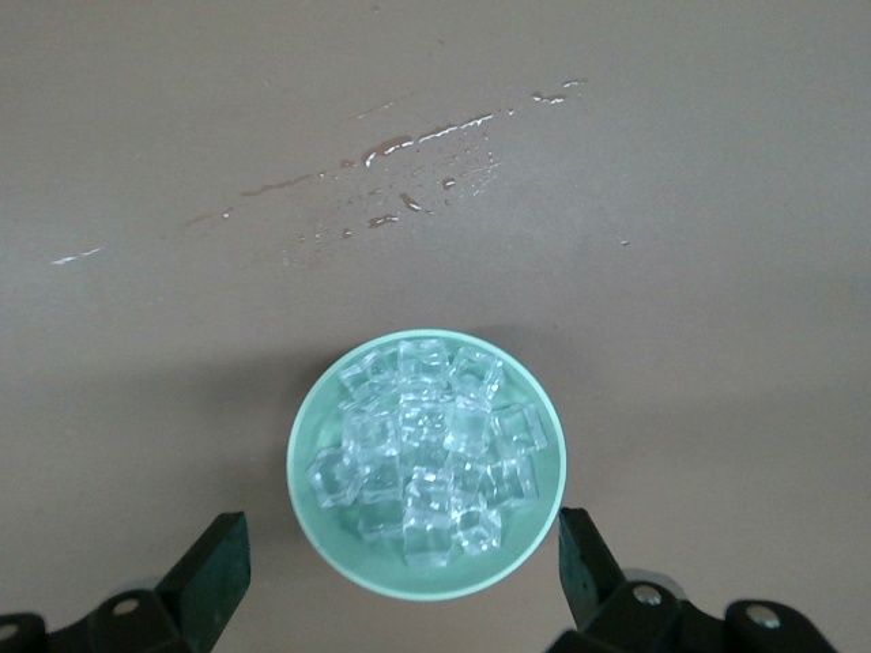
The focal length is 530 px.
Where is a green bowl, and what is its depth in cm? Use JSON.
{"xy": [376, 565], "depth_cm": 27.1}
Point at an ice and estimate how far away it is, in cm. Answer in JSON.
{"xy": [334, 476], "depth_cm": 27.1}
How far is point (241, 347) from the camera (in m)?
0.30
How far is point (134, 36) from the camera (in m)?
0.28
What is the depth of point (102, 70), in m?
0.28
